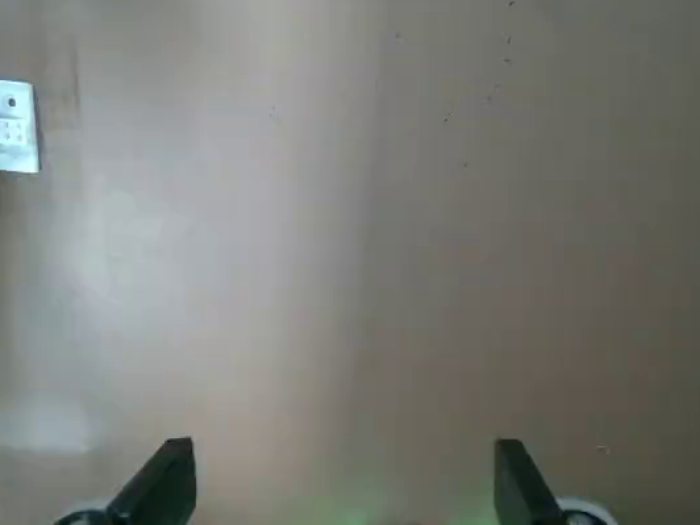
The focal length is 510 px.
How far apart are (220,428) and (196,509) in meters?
0.137

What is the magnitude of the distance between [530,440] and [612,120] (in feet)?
1.320

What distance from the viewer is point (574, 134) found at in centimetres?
54.8

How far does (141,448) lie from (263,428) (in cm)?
17.2

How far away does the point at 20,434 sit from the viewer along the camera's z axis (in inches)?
27.68

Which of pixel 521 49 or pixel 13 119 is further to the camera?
pixel 13 119

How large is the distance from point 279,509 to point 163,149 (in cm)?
49.5

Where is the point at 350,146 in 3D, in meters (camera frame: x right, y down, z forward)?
(0.001, -0.130, 0.573)

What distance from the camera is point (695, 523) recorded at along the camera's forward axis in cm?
65.3

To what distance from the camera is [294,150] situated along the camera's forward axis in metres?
0.580

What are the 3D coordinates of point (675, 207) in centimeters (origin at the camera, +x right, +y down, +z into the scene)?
(37.0, -6.3, 55.7)

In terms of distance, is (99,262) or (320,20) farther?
(99,262)

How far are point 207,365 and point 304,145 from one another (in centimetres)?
30.2

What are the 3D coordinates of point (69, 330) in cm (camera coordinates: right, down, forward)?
(-35.4, 8.7, 65.9)

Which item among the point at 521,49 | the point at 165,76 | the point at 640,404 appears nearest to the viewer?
the point at 521,49

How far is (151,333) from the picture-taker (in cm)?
65.0

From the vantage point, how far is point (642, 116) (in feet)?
1.763

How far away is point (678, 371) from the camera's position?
0.603 metres

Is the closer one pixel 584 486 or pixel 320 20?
pixel 320 20

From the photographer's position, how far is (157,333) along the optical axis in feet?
2.132

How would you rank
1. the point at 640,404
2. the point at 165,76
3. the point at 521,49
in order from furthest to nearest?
the point at 640,404, the point at 165,76, the point at 521,49

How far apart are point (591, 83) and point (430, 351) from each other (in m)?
0.355

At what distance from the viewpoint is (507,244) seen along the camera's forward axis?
585 millimetres
